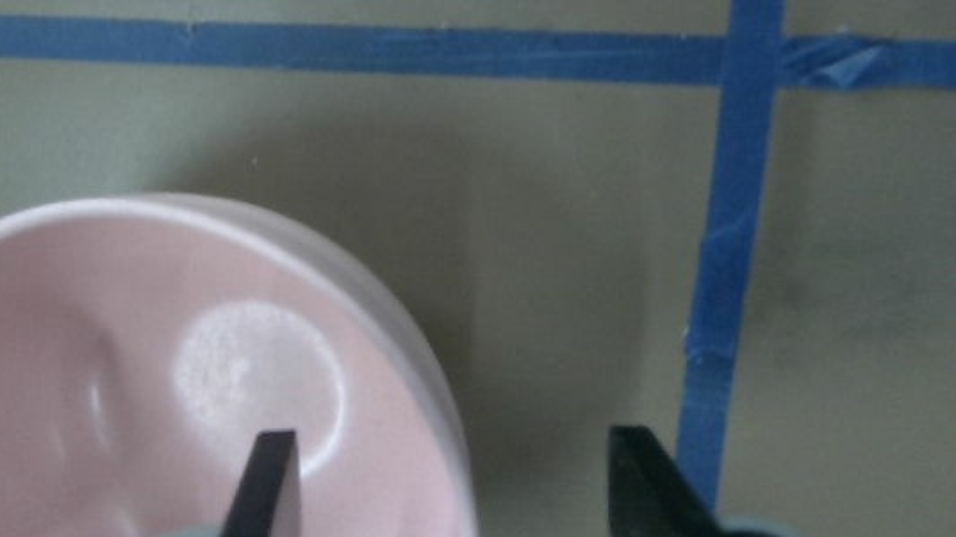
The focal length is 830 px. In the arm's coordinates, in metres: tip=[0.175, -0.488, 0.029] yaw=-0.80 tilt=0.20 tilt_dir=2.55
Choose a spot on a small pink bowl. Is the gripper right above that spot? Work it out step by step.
Small pink bowl: pixel (79, 375)
Spot straight below the gripper: (469, 408)
Gap right in the picture ≈ -0.091 m
Gap up in the picture ≈ 0.007 m
Picture right, in the arm's axes = (cos(yaw), sin(yaw)) = (cos(-0.80), sin(-0.80)) = (0.697, -0.717)
Picture up, in the arm's axes = (-sin(yaw), cos(yaw)) = (0.717, 0.697)
Move = gap right * picture right + gap up * picture up = -0.091 * (0.697, -0.717) + 0.007 * (0.717, 0.697) = (-0.058, 0.070) m
Target = tip + move = (0.175, -0.488) + (-0.058, 0.070) = (0.117, -0.418) m
Length of the move = sqrt((-0.058)^2 + 0.070^2) = 0.091 m
Lined up (within 0.02 m)? 0.091 >= 0.02, so no
